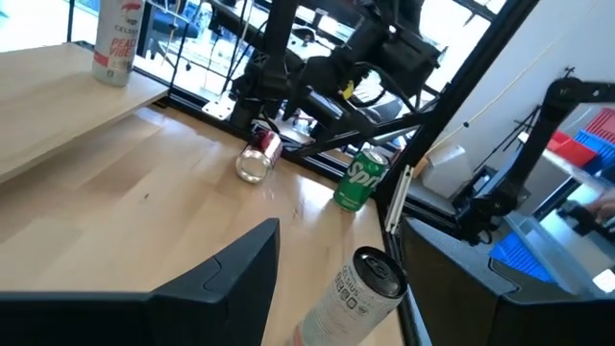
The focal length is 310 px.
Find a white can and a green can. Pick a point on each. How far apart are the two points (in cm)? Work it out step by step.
White can: at (120, 15), depth ~ 47.7 cm
Green can: at (366, 171), depth ~ 58.2 cm
Difference across the image ~ 46.6 cm
Depth difference = 58.2 - 47.7 = 10.5 cm
Total distance = sqrt(difference across the image**2 + depth difference**2) = sqrt(46.6**2 + 10.5**2) = 47.8 cm
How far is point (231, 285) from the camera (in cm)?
6.1
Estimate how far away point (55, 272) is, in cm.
29.9
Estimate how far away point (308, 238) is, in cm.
51.3
